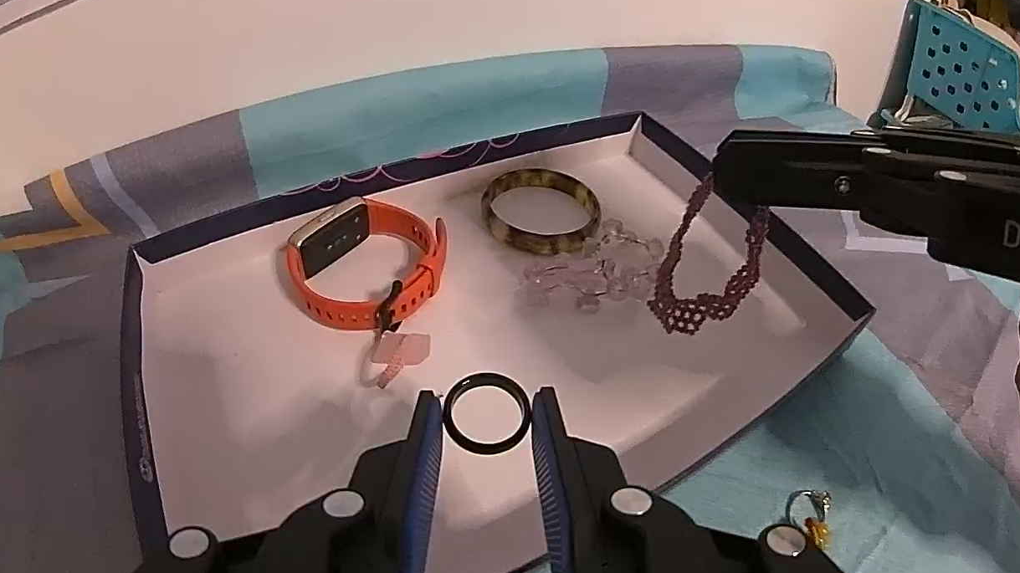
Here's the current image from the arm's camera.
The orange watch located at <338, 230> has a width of 6.8 centimetres.
